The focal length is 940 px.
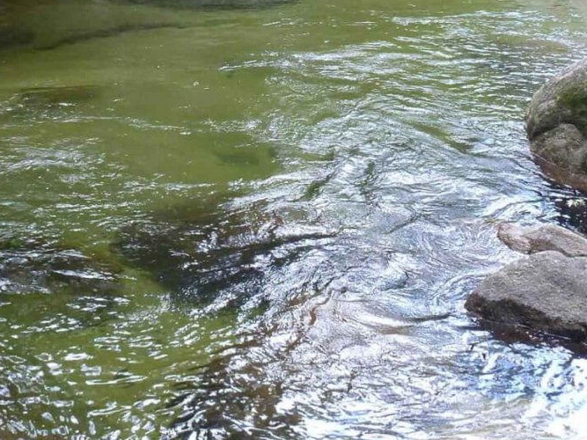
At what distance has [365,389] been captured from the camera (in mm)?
3236

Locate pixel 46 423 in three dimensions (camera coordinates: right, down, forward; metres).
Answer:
(-0.77, 0.63, 2.99)

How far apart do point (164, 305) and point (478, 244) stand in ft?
4.82

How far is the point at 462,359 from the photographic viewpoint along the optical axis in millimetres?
3426

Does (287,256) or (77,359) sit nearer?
(77,359)

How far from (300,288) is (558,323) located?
100 centimetres

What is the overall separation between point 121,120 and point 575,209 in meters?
2.61

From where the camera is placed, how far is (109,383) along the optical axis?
3.20m

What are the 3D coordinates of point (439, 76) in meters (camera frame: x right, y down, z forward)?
(1.02, -1.01, 6.55)

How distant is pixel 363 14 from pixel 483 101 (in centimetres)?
245

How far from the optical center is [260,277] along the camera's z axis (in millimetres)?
3884

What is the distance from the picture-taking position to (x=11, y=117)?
18.1 ft

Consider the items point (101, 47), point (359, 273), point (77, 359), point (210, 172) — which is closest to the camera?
point (77, 359)

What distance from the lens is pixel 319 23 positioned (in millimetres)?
7836

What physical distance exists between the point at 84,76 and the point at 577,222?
11.4ft

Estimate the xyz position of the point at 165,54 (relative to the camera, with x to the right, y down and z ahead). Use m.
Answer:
(-0.94, -1.22, 6.85)

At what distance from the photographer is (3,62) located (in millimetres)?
6629

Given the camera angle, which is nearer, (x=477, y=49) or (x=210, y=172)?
(x=210, y=172)

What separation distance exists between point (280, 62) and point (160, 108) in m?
1.28

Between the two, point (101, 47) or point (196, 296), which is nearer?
point (196, 296)

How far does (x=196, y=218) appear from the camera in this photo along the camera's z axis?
14.2 ft

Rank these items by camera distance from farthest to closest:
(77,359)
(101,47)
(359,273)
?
1. (101,47)
2. (359,273)
3. (77,359)

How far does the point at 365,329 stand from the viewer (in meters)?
3.58
